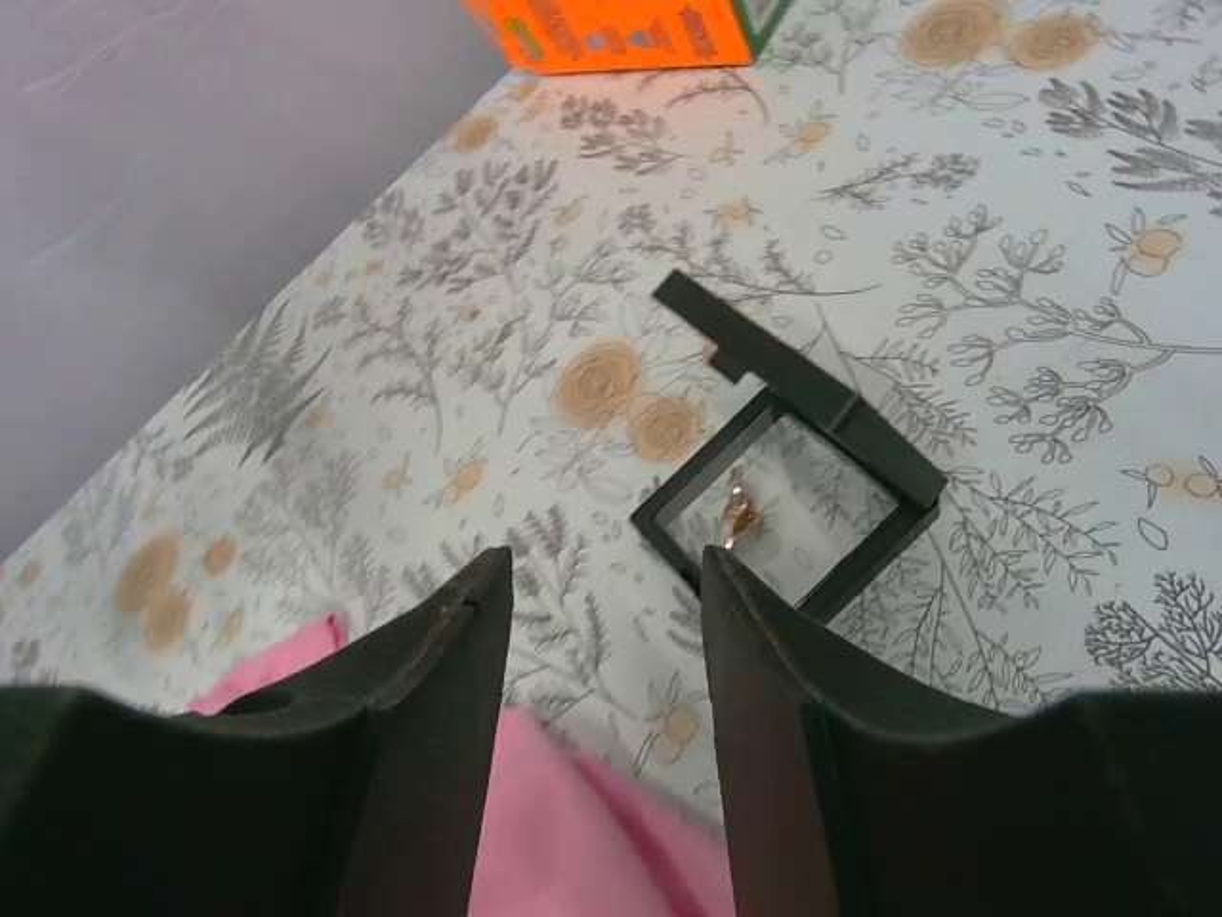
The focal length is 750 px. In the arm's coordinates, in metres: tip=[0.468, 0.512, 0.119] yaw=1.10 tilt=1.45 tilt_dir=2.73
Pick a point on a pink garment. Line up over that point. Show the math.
Pink garment: pixel (575, 841)
Where the gripper would land: (745, 684)
Offset right in the picture ≈ -0.045 m
Offset up in the picture ≈ -0.041 m
Picture right, in the arm's axes = (cos(yaw), sin(yaw)) = (cos(1.10), sin(1.10)) = (0.454, 0.891)
Picture up, in the arm's axes = (-sin(yaw), cos(yaw)) = (-0.891, 0.454)
Move = offset right * picture right + offset up * picture up = -0.045 * (0.454, 0.891) + (-0.041) * (-0.891, 0.454) = (0.016, -0.059) m
Target = tip + move = (0.468, 0.512) + (0.016, -0.059) = (0.484, 0.453) m
Length of the move = sqrt(0.016^2 + (-0.059)^2) = 0.061 m
Lined up before moving (within 0.02 m)? 0.061 >= 0.02, so no
